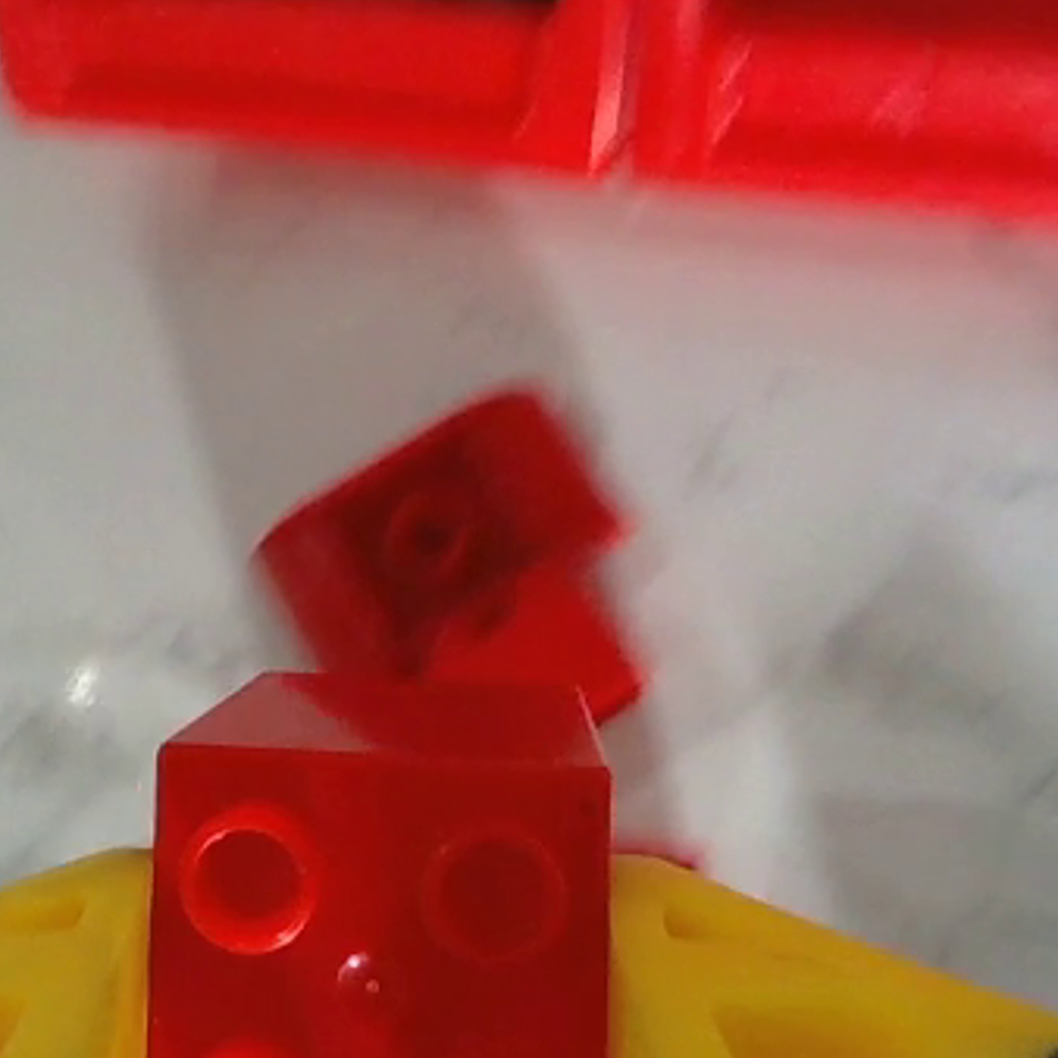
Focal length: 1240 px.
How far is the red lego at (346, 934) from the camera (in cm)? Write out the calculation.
Physical size ≈ 3.0 cm
Opposite edges: (152, 931), (606, 940)
Apparent size = √((606 − 152)² + (940 − 931)²) = 454 px
Distance from the camera = focal length × physical size ÷ apparent size = 1240 × 3.0 ÷ 454 = 8.2 cm
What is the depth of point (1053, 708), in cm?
19.9
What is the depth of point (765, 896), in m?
0.20
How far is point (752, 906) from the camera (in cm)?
8.2
